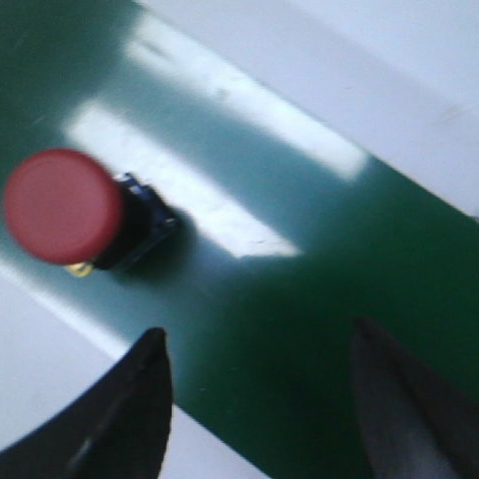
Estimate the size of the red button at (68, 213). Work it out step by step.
Physical span ≈ 3.1 cm
Opposite edges: (20, 165), (104, 249)
Span in pixels = √((104 - 20)² + (249 - 165)²) = 119 px
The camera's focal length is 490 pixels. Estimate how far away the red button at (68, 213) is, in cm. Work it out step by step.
Distance from the camera = focal length × physical span / span in pixels = 490 × 3.1 / 119 = 12.8 cm
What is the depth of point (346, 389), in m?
0.219
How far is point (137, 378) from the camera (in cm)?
8.8
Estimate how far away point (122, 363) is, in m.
0.095
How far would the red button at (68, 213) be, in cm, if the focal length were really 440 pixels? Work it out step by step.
Distance from the camera = focal length × physical span / span in pixels = 440 × 3.1 / 119 = 11.5 cm
